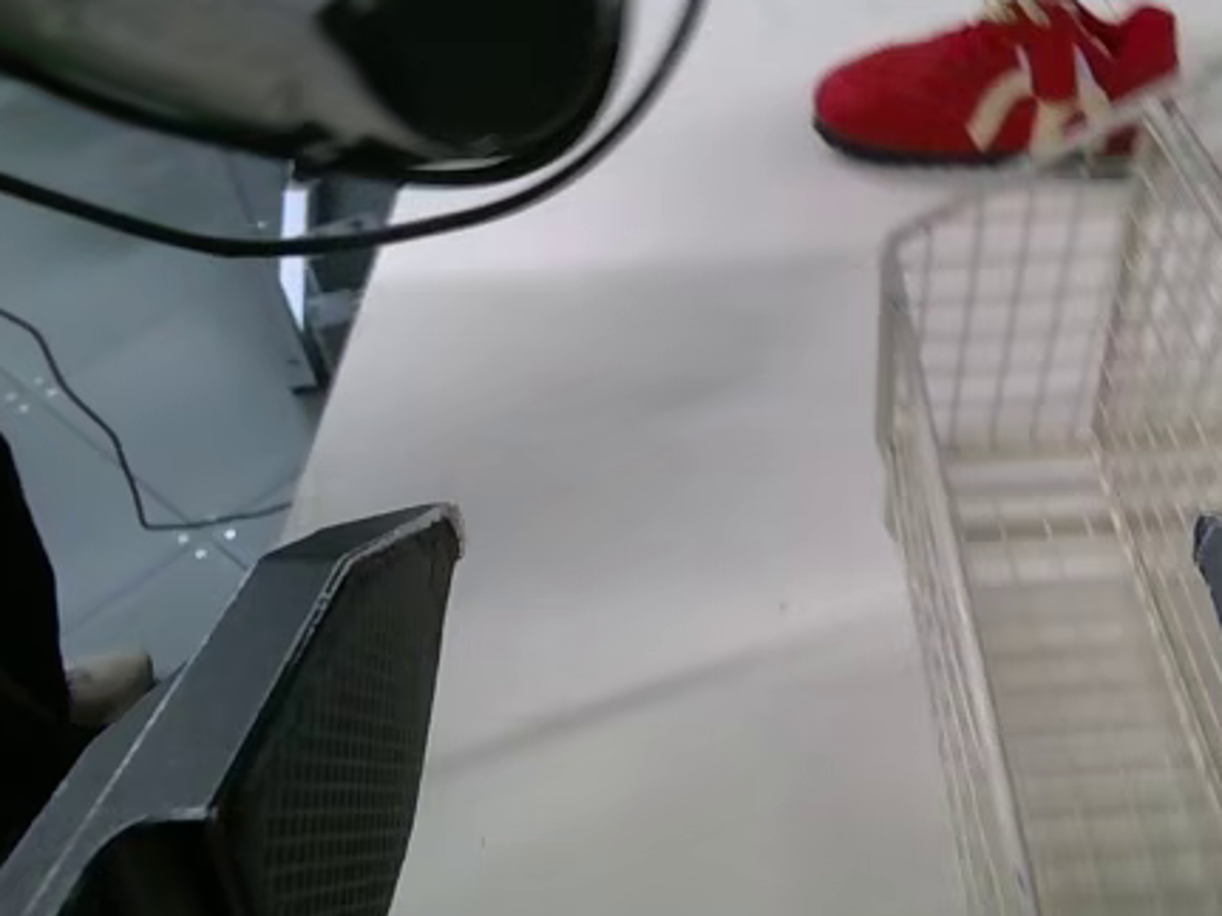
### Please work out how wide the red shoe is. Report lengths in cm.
That'd be about 6.2 centimeters.

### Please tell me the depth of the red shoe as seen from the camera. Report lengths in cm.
Somewhere near 47.8 centimeters.

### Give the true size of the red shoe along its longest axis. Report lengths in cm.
Roughly 15.8 centimeters.

